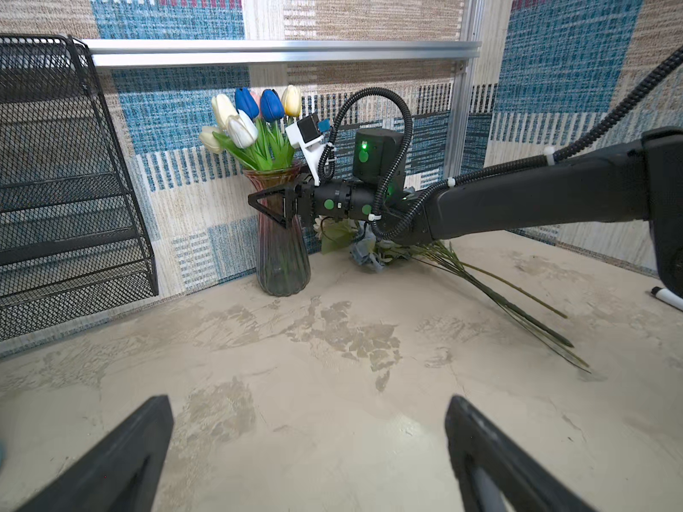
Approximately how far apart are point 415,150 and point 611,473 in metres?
0.676

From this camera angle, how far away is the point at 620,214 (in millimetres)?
285

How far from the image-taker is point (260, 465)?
0.280m

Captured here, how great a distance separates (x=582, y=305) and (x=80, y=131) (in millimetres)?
796

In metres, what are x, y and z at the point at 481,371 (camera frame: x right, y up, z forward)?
(0.172, -0.135, 0.386)

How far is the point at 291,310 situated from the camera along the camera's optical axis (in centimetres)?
48.0

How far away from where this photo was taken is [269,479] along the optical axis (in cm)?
27.0

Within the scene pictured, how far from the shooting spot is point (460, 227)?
1.194ft

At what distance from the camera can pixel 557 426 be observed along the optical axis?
0.330 m

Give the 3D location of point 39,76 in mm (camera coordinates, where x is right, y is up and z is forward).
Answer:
(-372, 208, 304)

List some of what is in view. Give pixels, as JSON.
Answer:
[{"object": "ribbed dark glass vase", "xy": [282, 266]}]

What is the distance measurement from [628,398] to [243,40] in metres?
0.667

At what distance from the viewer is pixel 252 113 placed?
0.403 meters

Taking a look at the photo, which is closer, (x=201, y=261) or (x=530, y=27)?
(x=201, y=261)

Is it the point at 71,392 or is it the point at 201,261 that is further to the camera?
the point at 201,261

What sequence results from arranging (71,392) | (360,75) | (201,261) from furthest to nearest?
(360,75) → (201,261) → (71,392)

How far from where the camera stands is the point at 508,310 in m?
0.486

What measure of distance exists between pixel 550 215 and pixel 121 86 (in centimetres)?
57.3
